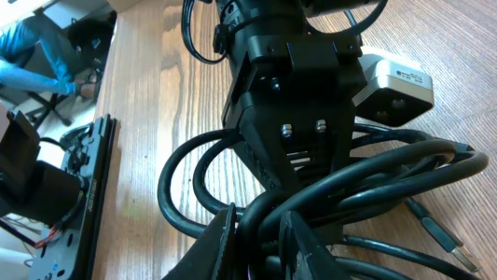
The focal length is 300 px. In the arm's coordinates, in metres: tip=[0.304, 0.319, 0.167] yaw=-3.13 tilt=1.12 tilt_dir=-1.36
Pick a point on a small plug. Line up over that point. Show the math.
Small plug: at (442, 234)
Spot straight below the gripper: (266, 229)
Error right in the image ≈ 0.072 m
Error up in the image ≈ 0.033 m
Image right, in the arm's axes = (cos(yaw), sin(yaw)) = (cos(-3.13), sin(-3.13)) = (-1.000, -0.012)
Image up, in the arm's axes = (-sin(yaw), cos(yaw)) = (0.012, -1.000)
Move = error right × image right + error up × image up = 0.072 × (-1.000, -0.012) + 0.033 × (0.012, -1.000) = (-0.072, -0.034) m
New position = tip + move = (0.304, 0.319) + (-0.072, -0.034) = (0.232, 0.285) m
Distance to move = √((-0.072)² + (-0.034)²) = 0.080 m
Lined up before the move (within 0.02 m)? 0.080 ≥ 0.02, so no
